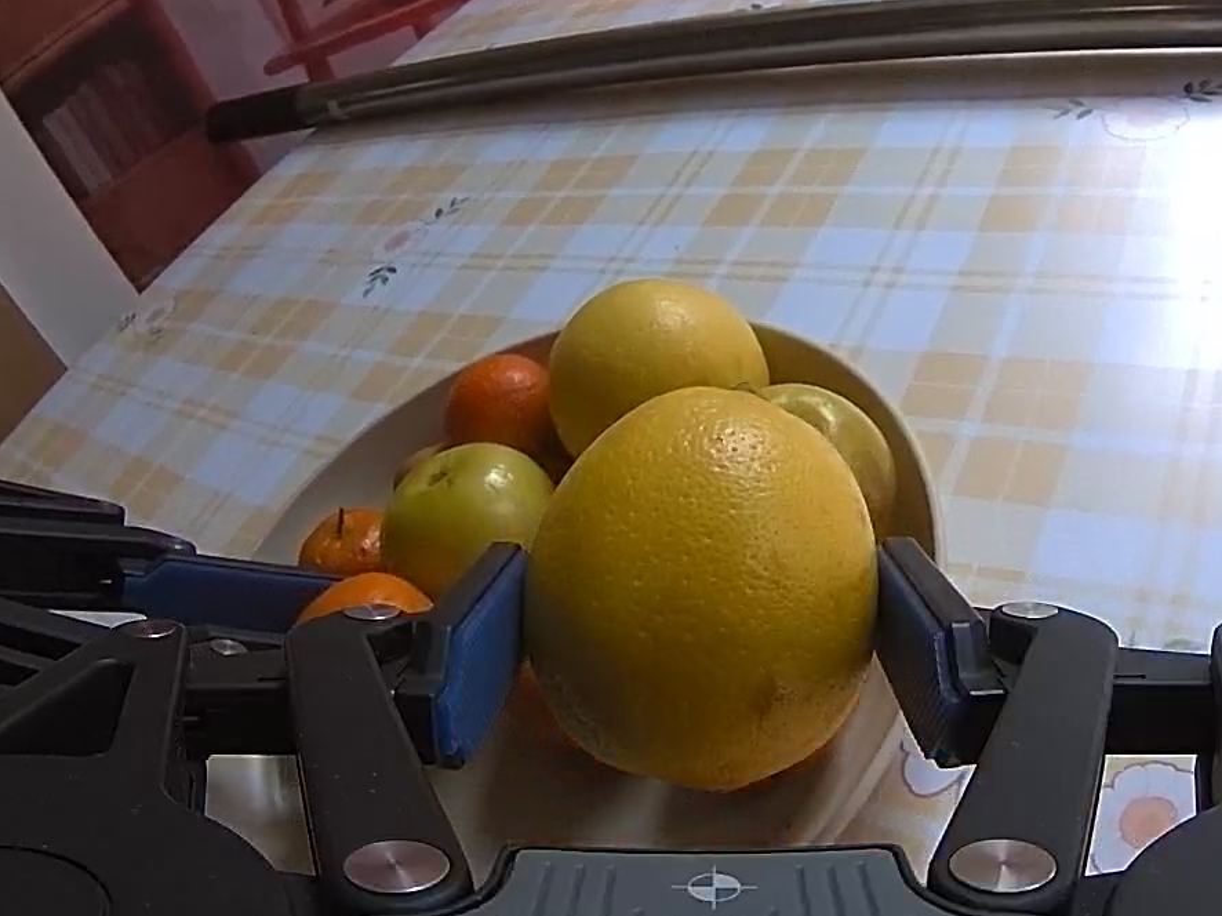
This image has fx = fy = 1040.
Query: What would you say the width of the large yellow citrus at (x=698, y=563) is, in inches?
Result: Probably around 1.8 inches.
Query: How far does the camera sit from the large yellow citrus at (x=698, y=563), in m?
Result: About 0.122 metres.
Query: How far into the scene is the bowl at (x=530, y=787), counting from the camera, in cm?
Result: The bowl at (x=530, y=787) sits about 21.6 centimetres away.
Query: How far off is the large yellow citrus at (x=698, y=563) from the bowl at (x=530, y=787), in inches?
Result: My estimate is 5.0 inches.
